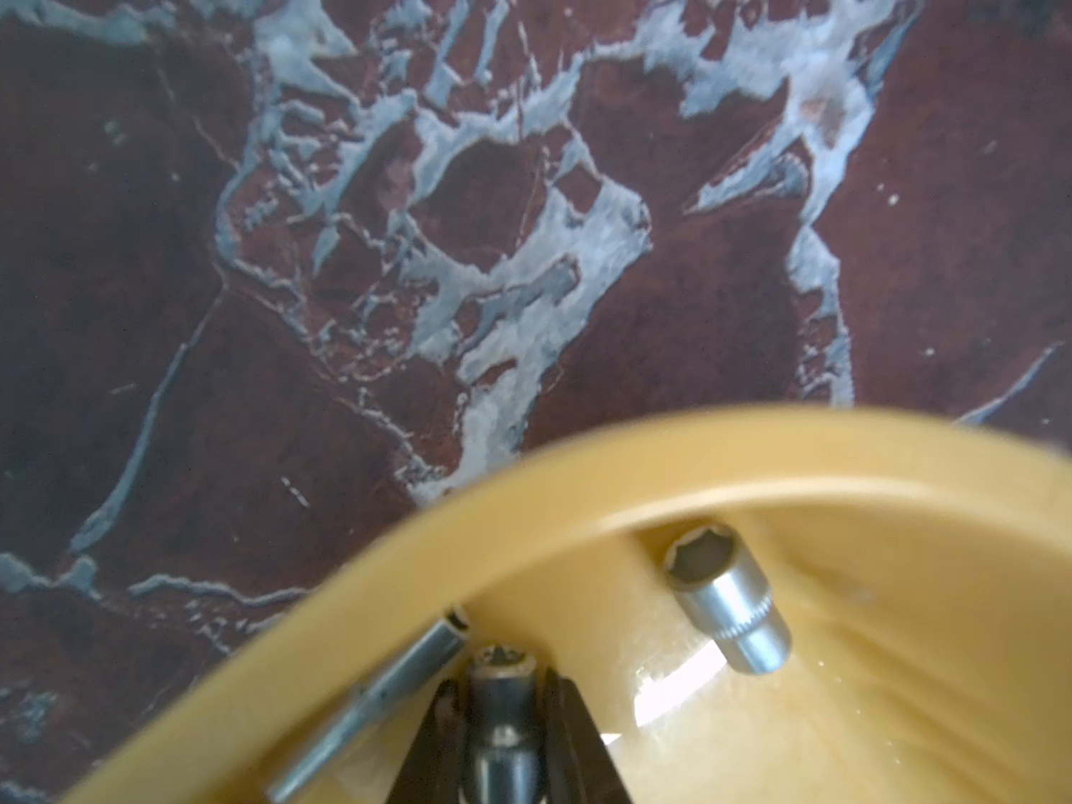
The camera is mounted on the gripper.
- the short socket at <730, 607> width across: 1.5 cm
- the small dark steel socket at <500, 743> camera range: 8.4 cm
